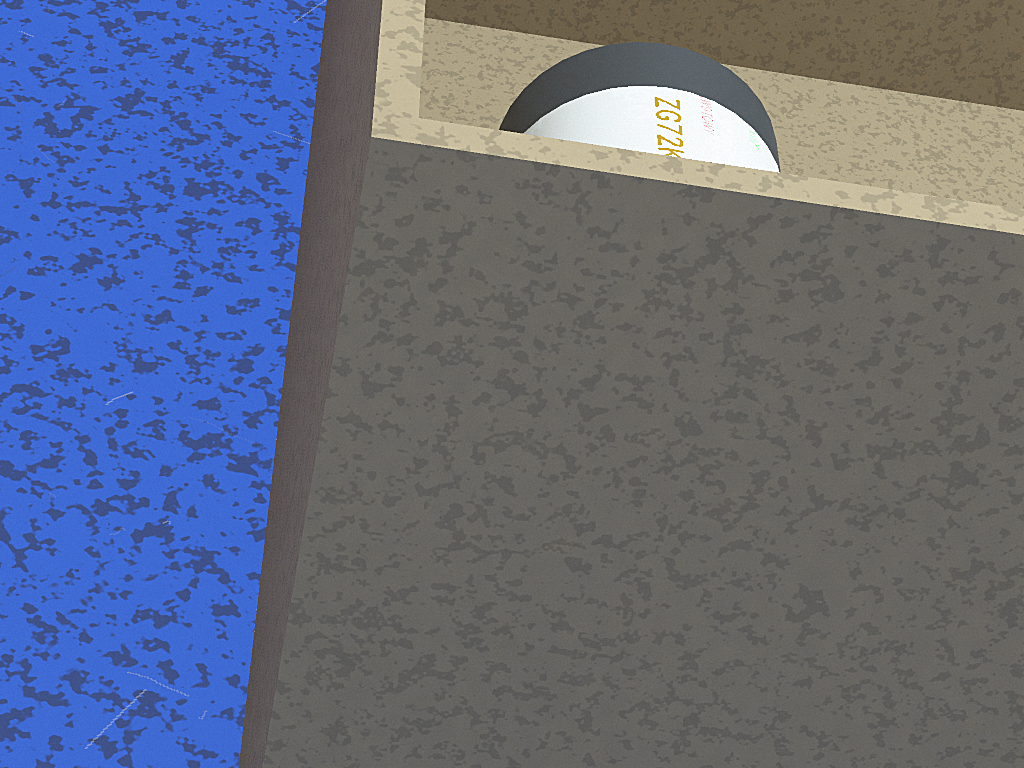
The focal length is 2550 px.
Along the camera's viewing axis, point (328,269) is 30.1 centimetres out.
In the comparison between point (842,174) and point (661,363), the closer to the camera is point (661,363).
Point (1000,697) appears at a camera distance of 28.1 centimetres.
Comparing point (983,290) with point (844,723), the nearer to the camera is point (983,290).
